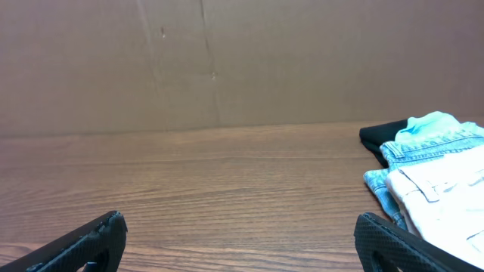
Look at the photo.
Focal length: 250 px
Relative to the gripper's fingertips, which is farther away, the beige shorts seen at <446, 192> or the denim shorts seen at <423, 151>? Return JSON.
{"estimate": "denim shorts"}
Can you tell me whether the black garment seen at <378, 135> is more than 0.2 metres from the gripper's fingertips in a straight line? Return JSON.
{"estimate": true}
